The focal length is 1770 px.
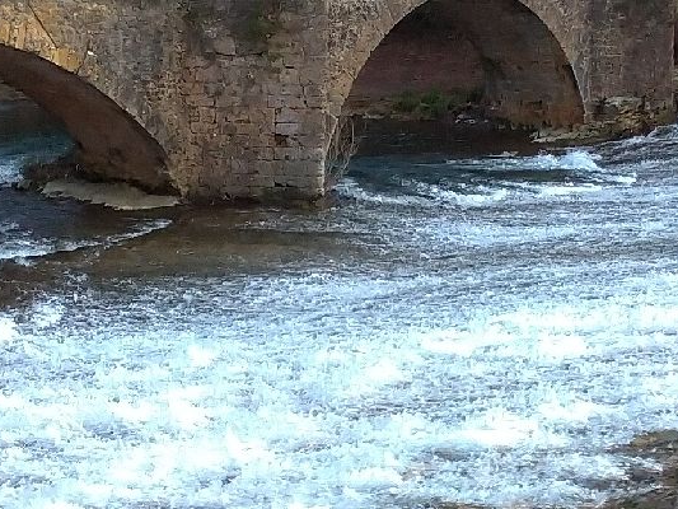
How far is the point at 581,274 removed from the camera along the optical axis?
11281 millimetres

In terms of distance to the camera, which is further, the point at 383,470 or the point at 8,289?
the point at 8,289

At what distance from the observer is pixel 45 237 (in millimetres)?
13388

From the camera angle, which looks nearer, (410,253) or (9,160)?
(410,253)

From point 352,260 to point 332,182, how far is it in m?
3.19

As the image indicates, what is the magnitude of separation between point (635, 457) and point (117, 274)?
5.17 m

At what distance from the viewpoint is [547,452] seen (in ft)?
25.5

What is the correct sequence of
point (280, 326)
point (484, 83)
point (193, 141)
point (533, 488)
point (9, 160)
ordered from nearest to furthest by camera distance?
1. point (533, 488)
2. point (280, 326)
3. point (193, 141)
4. point (9, 160)
5. point (484, 83)

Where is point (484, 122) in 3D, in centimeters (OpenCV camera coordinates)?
(168, -153, 2047)

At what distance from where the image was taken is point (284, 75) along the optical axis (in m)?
14.3

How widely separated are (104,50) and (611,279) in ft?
15.0

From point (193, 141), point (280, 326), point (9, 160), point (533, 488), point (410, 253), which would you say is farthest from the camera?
point (9, 160)

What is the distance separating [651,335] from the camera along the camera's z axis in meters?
9.61

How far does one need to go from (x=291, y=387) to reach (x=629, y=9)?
1139 cm

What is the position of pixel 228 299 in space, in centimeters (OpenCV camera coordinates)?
(-69, 28, 1100)

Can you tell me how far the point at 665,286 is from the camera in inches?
424

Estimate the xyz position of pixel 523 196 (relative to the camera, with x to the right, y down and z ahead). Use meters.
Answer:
(1.57, -0.49, 14.98)

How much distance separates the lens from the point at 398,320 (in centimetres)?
1017

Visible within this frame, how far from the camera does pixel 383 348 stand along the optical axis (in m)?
9.52

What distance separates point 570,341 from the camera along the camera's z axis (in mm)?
9537

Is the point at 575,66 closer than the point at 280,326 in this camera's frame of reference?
No

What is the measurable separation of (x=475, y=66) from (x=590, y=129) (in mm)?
4618

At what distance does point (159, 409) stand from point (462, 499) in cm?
188
